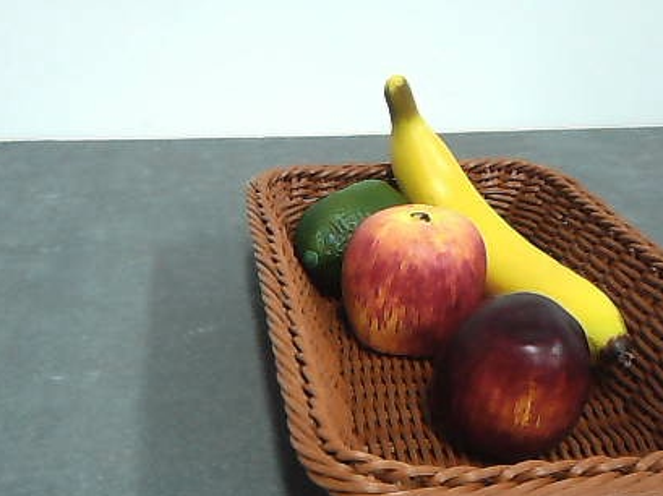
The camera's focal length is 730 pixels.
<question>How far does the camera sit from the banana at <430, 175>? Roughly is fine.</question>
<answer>approximately 0.41 meters</answer>
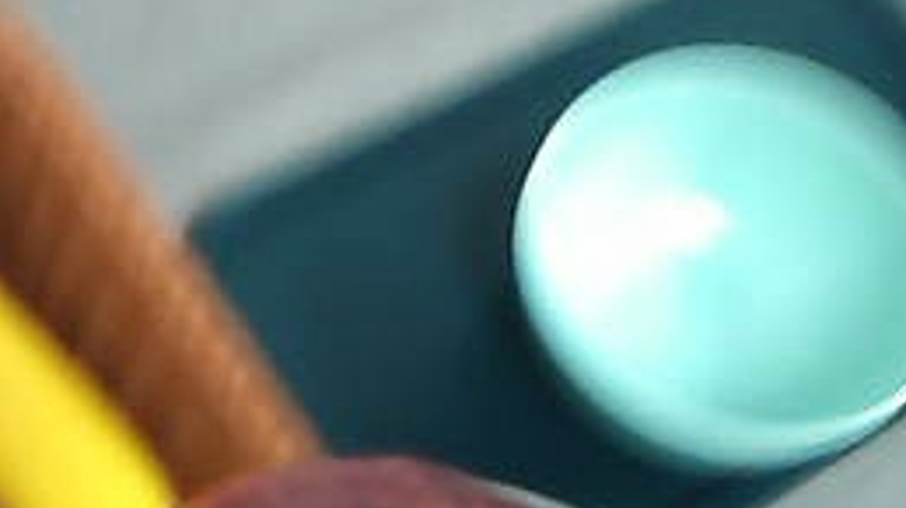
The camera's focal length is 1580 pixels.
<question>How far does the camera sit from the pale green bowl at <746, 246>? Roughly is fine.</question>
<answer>approximately 0.49 meters</answer>
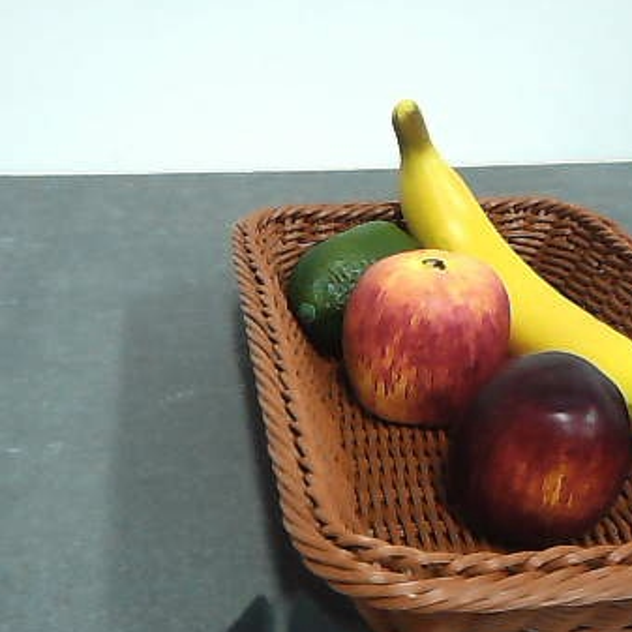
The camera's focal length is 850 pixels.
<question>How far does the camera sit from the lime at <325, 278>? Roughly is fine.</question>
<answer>approximately 0.40 meters</answer>
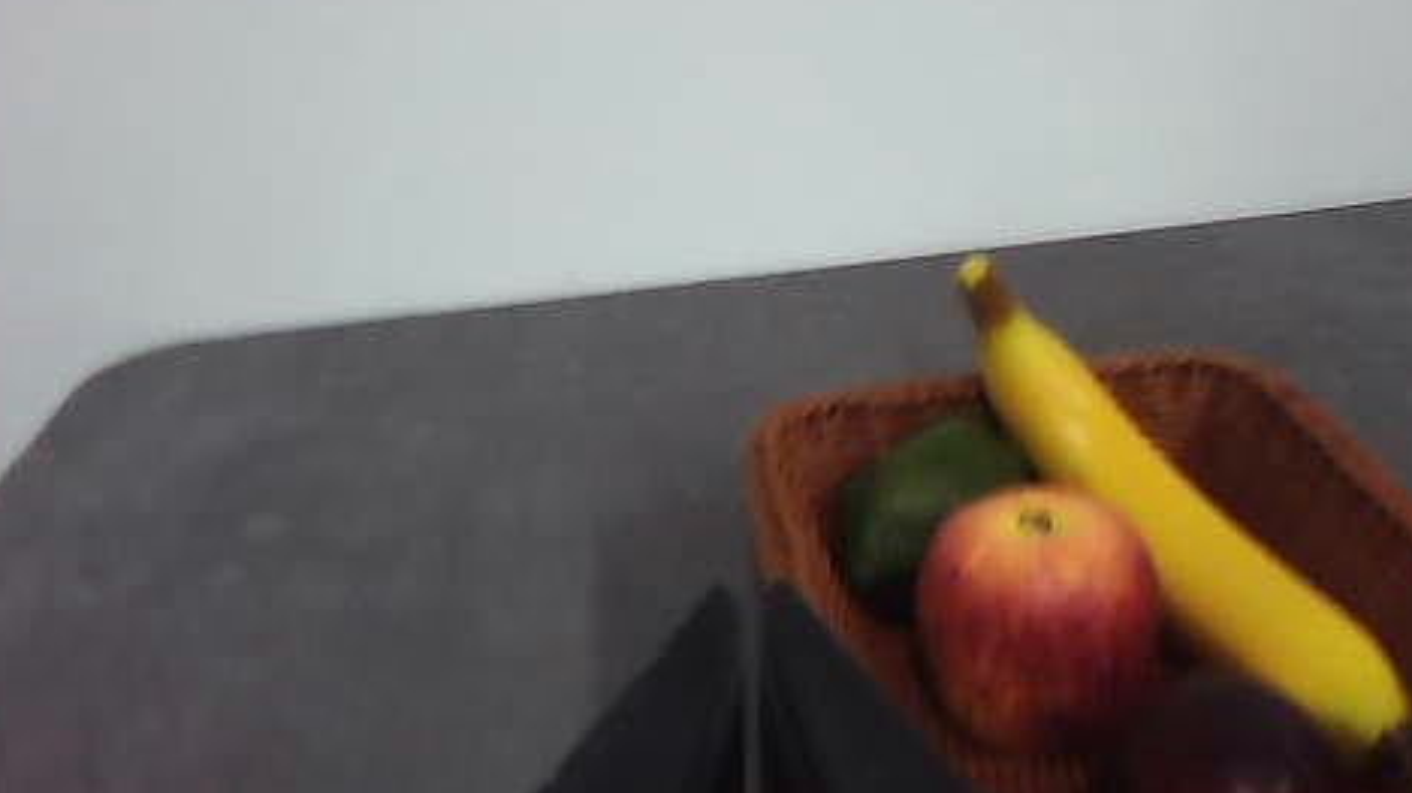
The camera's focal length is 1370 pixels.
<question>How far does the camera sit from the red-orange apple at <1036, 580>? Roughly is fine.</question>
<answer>approximately 0.37 meters</answer>
